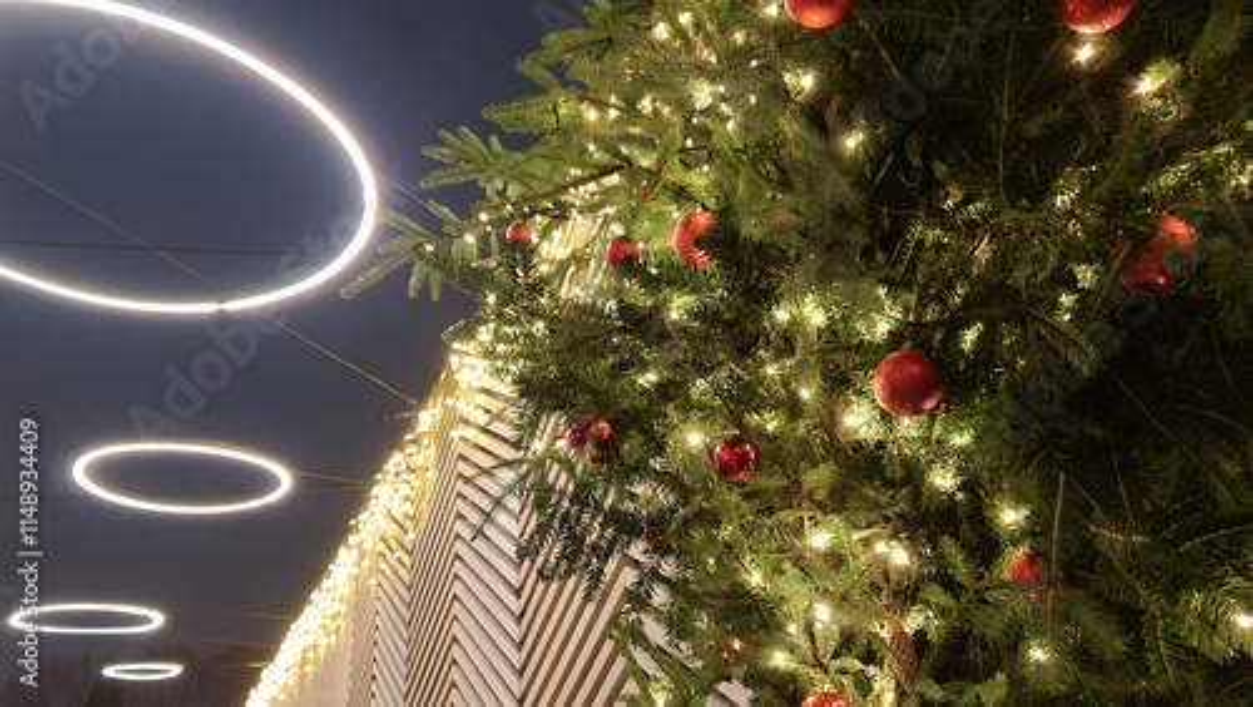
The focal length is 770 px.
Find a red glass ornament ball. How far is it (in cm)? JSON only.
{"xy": [1154, 256], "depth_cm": 75.1}
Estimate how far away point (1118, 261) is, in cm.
75.8
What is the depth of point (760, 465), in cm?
99.3
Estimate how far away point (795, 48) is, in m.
0.89
